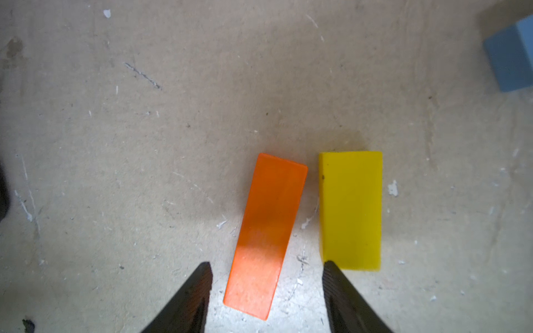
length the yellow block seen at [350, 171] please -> Best guess, 6.0 cm.
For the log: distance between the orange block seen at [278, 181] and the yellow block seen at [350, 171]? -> I get 3.8 cm.
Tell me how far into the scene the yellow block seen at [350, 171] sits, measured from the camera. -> 9.8 cm, roughly.
